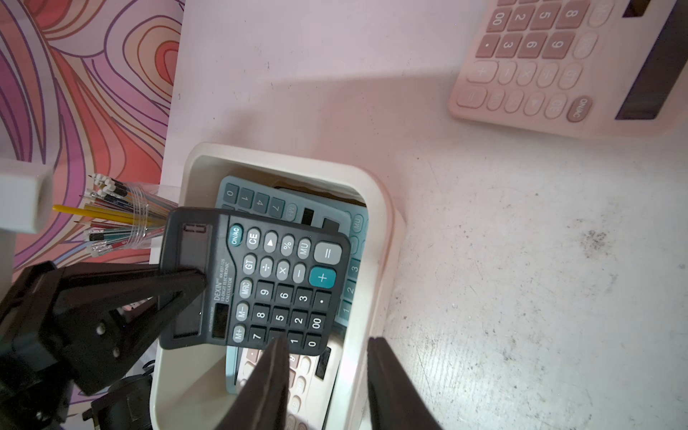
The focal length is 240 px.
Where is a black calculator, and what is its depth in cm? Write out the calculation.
Pixel: (273, 266)
Edge pixels: (250, 347), (256, 215)
Size in the image = sqrt((256 - 250)^2 + (347 - 215)^2) = 132 px
Real size ≈ 10.8 cm
Distance = focal length * real size / size in the image = 240 * 10.8 / 132 = 19.6 cm
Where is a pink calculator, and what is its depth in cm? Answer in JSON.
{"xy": [572, 67], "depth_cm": 18.4}
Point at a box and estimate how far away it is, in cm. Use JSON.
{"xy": [192, 402], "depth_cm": 26.8}
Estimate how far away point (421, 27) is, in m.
0.269
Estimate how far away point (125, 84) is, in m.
0.521
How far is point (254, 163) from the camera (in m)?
0.190
